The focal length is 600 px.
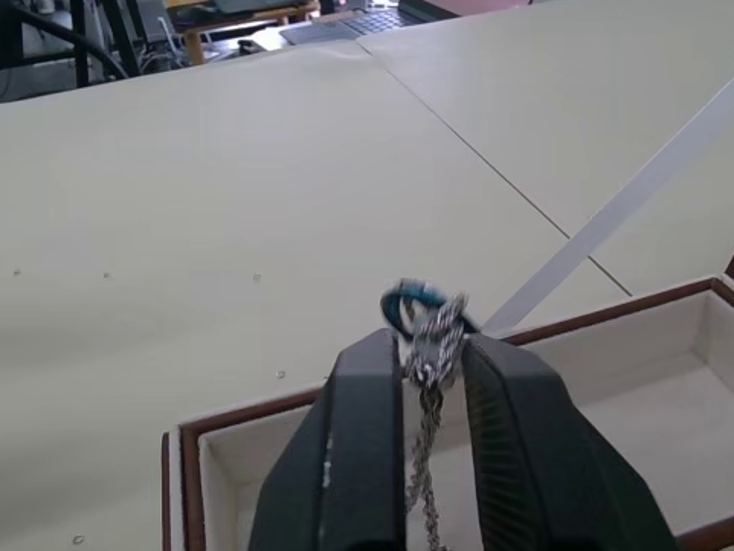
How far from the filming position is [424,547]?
0.529 feet

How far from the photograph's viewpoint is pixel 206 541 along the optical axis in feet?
0.416

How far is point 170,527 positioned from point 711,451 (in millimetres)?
156

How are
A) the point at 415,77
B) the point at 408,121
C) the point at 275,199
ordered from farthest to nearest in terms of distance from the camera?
the point at 415,77 → the point at 408,121 → the point at 275,199

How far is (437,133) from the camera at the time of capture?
398 mm

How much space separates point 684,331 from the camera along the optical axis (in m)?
0.174

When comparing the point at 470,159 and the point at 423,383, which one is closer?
the point at 423,383

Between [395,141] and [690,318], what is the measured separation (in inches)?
10.00

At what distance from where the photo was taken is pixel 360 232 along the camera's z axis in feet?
1.010

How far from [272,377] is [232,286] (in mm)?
66

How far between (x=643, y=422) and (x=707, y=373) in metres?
0.025

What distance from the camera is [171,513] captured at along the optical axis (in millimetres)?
132

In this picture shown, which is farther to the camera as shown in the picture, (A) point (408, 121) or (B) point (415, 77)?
(B) point (415, 77)

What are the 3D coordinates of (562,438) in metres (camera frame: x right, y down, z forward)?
(0.023, 0.019, 0.068)

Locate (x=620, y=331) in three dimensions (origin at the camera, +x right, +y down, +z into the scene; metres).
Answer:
(0.073, 0.016, 0.168)

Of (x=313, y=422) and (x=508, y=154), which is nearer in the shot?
(x=313, y=422)

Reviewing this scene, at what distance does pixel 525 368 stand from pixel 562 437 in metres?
0.015

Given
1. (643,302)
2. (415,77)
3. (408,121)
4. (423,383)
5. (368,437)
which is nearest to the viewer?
(368,437)

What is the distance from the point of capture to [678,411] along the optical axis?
183 millimetres

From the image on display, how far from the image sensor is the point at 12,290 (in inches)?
11.69

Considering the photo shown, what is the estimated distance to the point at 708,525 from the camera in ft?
0.383

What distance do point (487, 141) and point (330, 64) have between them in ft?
0.668

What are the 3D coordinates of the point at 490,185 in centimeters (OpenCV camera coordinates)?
(7.0, -5.1, 33.6)
